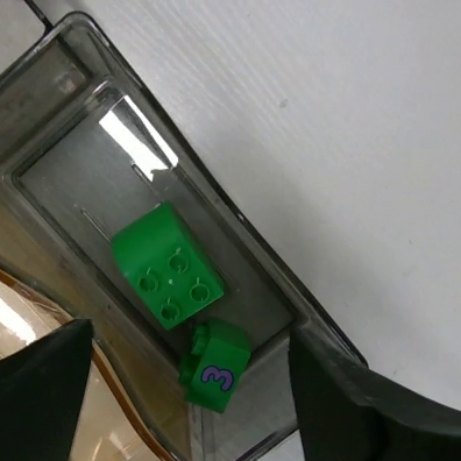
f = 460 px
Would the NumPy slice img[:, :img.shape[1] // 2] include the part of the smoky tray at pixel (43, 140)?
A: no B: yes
B
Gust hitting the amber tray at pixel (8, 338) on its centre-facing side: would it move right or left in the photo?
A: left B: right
A
